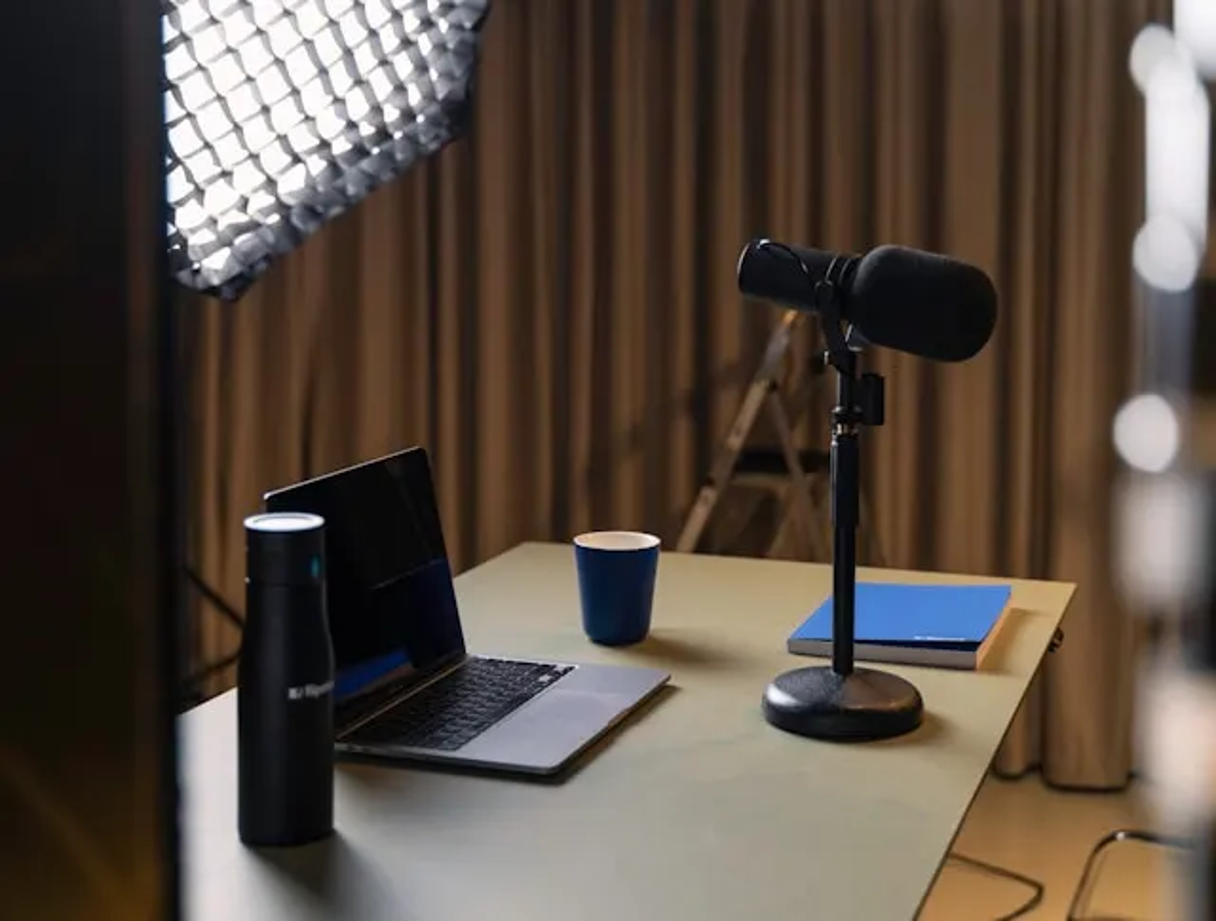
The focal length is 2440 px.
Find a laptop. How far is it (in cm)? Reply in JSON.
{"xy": [428, 642], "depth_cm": 191.9}
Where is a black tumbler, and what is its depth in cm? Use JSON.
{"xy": [284, 684], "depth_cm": 156.7}
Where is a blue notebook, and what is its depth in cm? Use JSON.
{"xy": [914, 623], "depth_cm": 206.0}
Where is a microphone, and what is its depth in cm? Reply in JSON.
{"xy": [882, 295], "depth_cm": 178.1}
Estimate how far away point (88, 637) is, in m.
0.866
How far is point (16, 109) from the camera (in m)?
0.861
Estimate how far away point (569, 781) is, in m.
1.696
